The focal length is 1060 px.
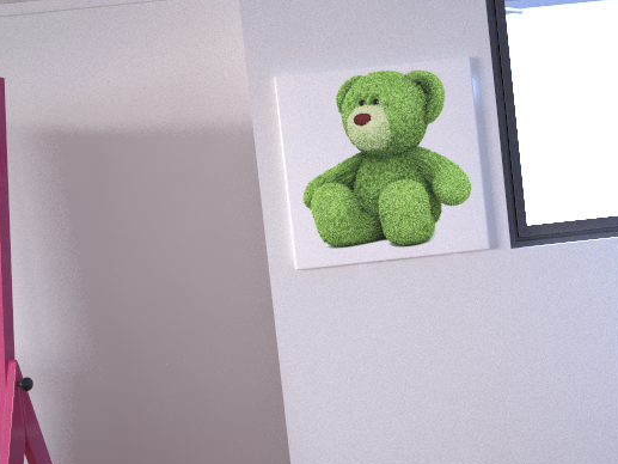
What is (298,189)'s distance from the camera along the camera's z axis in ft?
7.94

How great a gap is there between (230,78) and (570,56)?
88cm

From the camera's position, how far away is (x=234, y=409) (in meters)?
2.80

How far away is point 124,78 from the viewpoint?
9.21 feet

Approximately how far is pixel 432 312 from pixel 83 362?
3.17 feet

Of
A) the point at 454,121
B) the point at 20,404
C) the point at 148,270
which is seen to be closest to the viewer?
the point at 20,404

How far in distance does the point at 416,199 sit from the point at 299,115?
0.33m

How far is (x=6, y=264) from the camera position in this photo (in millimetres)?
2248

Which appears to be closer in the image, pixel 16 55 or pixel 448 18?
pixel 448 18

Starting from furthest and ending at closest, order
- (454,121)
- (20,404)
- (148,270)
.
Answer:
1. (148,270)
2. (454,121)
3. (20,404)

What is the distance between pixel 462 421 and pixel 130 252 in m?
0.98

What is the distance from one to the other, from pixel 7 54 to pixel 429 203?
119 cm

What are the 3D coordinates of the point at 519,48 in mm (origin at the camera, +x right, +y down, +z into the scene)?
(497, -432, 2497)

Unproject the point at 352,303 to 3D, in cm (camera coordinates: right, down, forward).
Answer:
(10, 16, 244)

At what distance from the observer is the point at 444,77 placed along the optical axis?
2.42 metres

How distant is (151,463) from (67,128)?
2.97 feet

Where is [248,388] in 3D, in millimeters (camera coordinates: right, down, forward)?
(-161, 414, 2803)

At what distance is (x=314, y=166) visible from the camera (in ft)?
7.94

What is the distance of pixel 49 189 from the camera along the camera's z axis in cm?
281

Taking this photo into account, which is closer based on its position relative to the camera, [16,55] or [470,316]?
[470,316]

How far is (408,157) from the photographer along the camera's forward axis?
2.42 metres

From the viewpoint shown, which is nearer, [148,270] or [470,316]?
[470,316]

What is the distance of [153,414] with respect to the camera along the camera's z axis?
9.19ft
